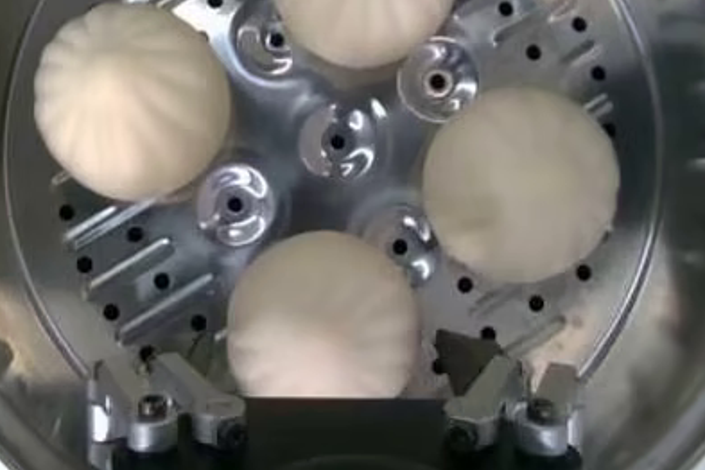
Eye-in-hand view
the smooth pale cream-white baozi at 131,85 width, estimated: 72 mm
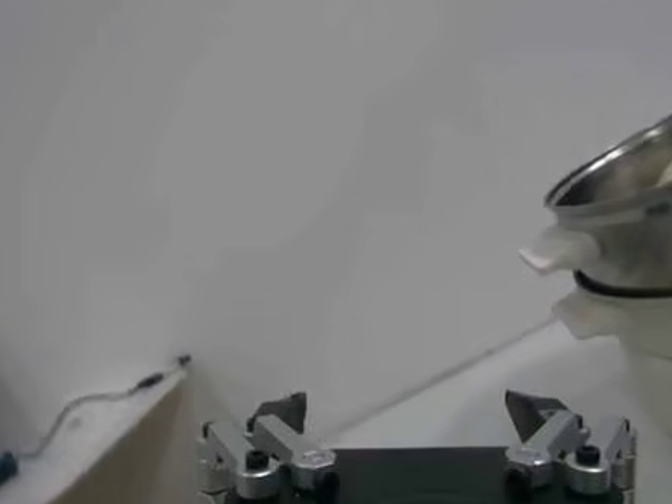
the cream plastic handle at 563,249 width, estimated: 60 mm
